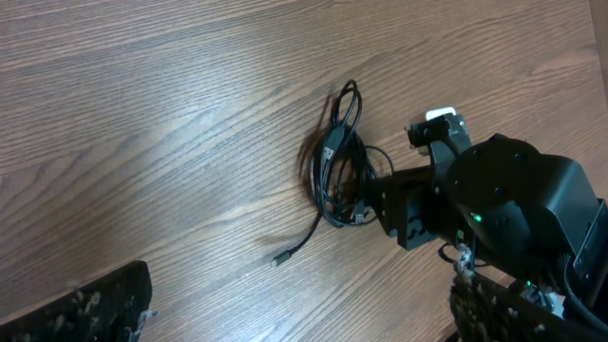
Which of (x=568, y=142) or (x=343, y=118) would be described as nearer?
(x=343, y=118)

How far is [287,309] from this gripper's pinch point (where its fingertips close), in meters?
0.348

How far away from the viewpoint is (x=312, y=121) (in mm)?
416

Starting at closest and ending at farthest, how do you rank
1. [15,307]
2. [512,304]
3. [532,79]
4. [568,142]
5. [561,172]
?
[512,304], [561,172], [15,307], [532,79], [568,142]

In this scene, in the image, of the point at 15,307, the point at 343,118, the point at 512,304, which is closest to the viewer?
the point at 512,304

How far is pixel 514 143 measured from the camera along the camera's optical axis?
0.200m

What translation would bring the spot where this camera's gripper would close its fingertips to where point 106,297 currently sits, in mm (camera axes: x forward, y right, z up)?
(-21, -47, 3)

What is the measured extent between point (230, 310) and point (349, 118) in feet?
0.971

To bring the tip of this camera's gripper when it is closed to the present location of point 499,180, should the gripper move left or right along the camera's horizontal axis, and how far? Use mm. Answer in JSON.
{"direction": "right", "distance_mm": 123}

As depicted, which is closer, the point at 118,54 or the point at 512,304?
the point at 512,304

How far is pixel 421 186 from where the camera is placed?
29.2 centimetres

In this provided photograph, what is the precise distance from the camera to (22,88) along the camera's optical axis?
292 millimetres

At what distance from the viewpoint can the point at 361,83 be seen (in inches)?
17.58

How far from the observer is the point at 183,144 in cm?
35.2

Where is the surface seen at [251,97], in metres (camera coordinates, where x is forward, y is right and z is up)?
(0.382, -0.067, 0.092)

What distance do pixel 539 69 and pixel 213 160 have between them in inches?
26.06

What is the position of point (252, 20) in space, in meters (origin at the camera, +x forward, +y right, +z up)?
(0.380, -0.065, 0.187)

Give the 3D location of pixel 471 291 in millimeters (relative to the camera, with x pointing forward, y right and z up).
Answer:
(85, 46, -33)

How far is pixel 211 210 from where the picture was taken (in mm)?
366

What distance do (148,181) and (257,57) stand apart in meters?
0.196

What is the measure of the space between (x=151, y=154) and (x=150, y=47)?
11.6cm

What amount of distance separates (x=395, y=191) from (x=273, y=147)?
16.6 cm

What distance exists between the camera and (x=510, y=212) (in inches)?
7.28

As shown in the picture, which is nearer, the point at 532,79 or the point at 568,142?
the point at 532,79

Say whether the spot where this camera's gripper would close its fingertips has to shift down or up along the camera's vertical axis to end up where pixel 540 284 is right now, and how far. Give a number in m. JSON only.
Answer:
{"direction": "down", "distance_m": 0.046}

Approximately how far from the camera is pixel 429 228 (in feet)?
0.983

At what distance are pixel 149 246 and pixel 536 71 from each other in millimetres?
749
